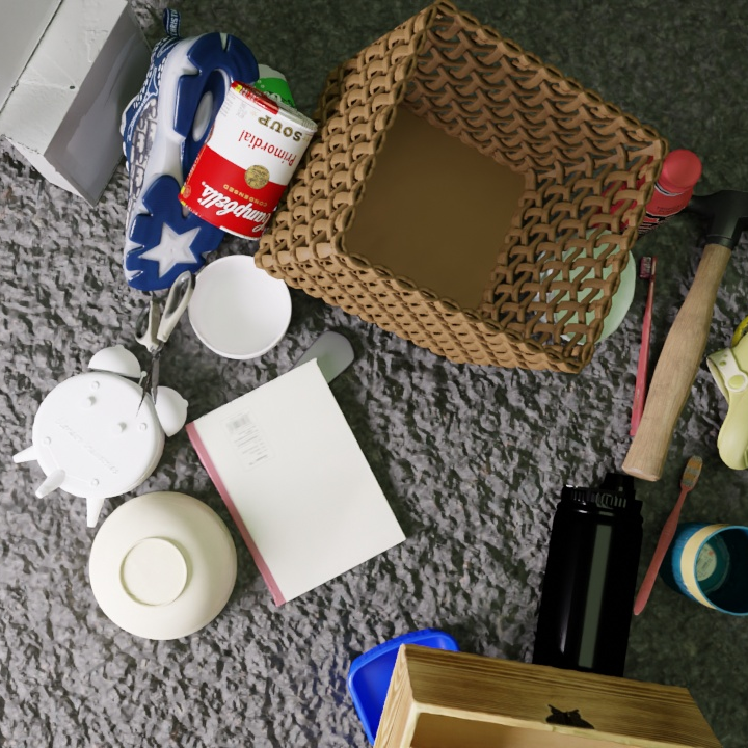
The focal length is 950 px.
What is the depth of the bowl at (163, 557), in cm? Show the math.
Edge pixels: (88, 565), (237, 565)
Real span across the view ≈ 14.8 cm
Span in the image = 237 - 88 = 149 px
Distance = focal length × real span / span in the image = 950 × 14.8 / 149 = 94.4 cm
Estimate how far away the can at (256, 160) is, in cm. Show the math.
Edge pixels: (276, 98), (211, 224)
Real span across the view ≈ 13.0 cm
Span in the image = √((276 - 211)² + (224 - 98)²) = 142 px
Distance = focal length × real span / span in the image = 950 × 13.0 / 142 = 87.0 cm
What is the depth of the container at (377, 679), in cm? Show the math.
Edge pixels: (453, 636), (363, 732)
Real span across the view ≈ 12.9 cm
Span in the image = √((453 - 363)² + (732 - 636)²) = 132 px
Distance = focal length × real span / span in the image = 950 × 12.9 / 132 = 92.8 cm
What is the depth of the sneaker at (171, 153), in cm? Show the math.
Edge pixels: (205, 33), (148, 292)
Real span across the view ≈ 26.4 cm
Span in the image = √((205 - 148)² + (292 - 33)²) = 265 px
Distance = focal length × real span / span in the image = 950 × 26.4 / 265 = 94.6 cm
